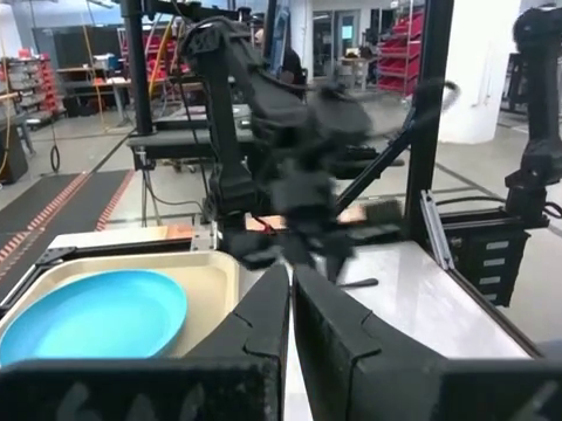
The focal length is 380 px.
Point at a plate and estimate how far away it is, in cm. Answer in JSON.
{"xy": [112, 316], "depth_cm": 58.4}
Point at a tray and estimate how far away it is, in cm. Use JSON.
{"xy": [203, 270], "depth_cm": 69.5}
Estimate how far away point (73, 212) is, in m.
3.085
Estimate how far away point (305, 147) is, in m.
0.402
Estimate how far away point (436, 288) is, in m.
0.624
